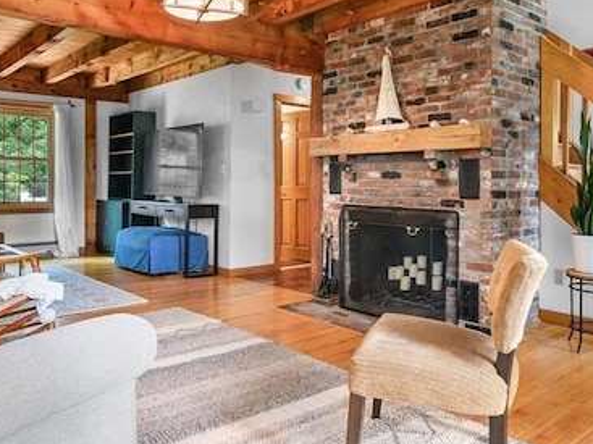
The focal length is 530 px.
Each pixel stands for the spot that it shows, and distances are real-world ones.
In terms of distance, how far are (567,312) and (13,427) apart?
381cm

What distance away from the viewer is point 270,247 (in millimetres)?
6308

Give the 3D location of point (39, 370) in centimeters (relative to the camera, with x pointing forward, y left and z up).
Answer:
(123, 59, -33)

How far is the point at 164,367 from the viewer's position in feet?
9.86

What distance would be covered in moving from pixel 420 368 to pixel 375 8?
322 cm

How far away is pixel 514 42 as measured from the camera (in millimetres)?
3710

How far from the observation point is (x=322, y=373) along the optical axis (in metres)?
2.94

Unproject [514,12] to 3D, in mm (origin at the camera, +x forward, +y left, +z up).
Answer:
(3700, -1549, 1497)

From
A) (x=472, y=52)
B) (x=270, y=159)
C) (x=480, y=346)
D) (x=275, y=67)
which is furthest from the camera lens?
(x=270, y=159)

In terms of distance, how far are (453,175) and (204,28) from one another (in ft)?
7.11

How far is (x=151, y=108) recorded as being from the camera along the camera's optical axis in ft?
24.4

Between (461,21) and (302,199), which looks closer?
(461,21)

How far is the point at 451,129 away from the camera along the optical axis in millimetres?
3590

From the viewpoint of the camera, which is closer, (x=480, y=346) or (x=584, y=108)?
(x=480, y=346)

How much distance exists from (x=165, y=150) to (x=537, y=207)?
392 cm

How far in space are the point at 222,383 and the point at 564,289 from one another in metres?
2.64

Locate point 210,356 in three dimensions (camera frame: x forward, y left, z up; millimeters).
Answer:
(3200, 507, -783)

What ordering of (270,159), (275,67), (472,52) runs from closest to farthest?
(472,52)
(275,67)
(270,159)

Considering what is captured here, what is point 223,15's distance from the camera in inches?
119

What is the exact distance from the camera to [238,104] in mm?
5958

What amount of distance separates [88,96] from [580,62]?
21.1ft

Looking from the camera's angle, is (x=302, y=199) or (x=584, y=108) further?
(x=302, y=199)

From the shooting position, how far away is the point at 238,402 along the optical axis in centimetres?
256
